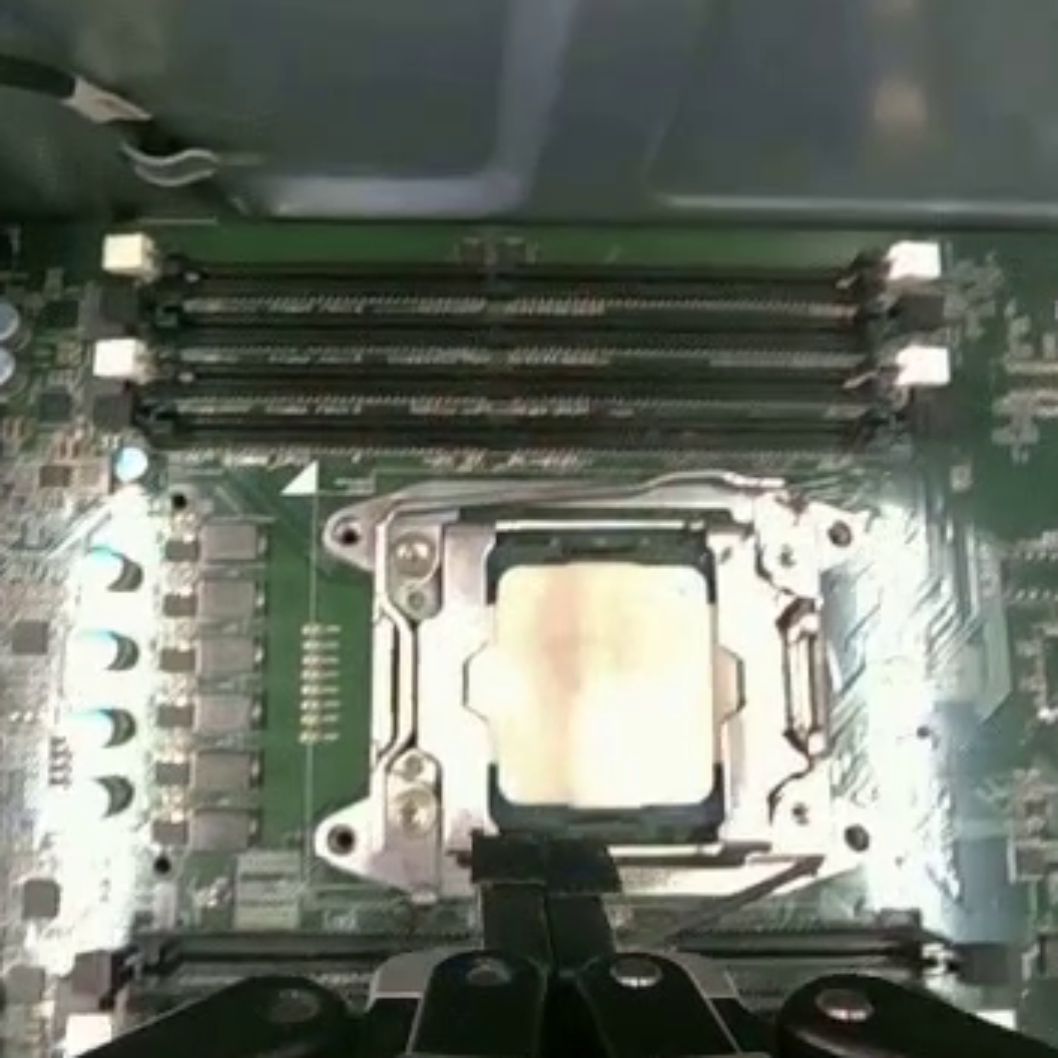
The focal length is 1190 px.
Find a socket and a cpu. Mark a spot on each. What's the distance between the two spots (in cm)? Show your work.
Socket: at (416, 659), depth ≈ 22.1 cm
Cpu: at (602, 677), depth ≈ 21.8 cm
Difference in the image plane ≈ 3.4 cm
Depth difference = 22.1 - 21.8 = 0.3 cm
Total distance = sqrt(difference in the image plane^2 + depth difference^2) = sqrt(3.4^2 + 0.3^2) = 3.4 cm
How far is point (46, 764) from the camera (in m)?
0.220
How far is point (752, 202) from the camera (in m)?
0.240
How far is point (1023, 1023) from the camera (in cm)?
21.6
